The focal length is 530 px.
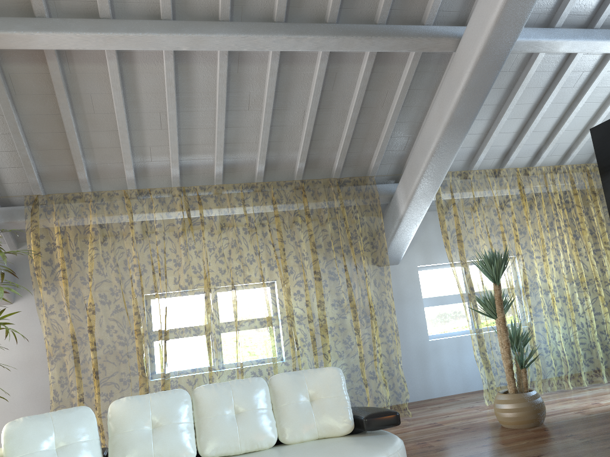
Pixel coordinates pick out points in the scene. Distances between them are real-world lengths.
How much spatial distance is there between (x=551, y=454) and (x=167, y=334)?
12.5 meters

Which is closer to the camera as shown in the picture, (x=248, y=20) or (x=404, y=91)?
(x=248, y=20)

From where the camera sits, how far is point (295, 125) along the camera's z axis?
202 inches

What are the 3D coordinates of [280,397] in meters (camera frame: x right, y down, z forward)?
(-0.15, 1.05, 3.30)

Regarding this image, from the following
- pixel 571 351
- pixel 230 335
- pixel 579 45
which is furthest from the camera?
pixel 571 351

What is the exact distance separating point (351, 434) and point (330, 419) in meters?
0.26

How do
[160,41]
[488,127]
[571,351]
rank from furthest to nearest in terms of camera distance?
[571,351], [488,127], [160,41]

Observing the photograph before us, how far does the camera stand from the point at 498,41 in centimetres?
409

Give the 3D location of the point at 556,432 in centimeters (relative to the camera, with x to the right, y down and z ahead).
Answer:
(199, 162, 419)

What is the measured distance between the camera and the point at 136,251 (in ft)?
36.2

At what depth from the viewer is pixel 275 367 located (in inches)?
563

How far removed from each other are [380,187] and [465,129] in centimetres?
139

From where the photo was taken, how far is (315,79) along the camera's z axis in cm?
466

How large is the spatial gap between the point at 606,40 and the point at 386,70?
199 cm

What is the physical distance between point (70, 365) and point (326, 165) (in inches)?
296

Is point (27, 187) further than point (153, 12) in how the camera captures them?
Yes

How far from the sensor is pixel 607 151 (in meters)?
4.98

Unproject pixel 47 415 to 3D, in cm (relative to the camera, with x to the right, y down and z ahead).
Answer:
(-144, 105, 296)

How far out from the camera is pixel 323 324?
14.8m

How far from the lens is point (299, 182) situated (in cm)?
1141

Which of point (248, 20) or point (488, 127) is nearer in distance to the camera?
point (248, 20)

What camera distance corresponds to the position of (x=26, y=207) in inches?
432

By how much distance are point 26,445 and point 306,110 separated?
350 cm
